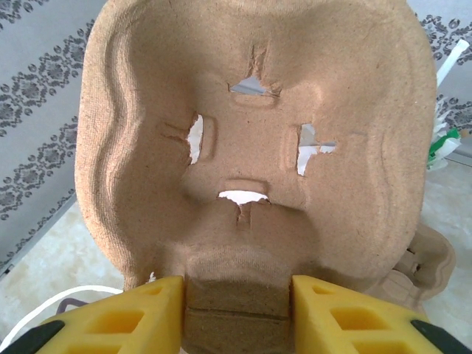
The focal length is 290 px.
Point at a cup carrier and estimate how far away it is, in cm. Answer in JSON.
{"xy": [251, 119], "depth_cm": 12.6}
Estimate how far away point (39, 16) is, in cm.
50.4
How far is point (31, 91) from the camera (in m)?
0.538
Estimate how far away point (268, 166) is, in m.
0.127
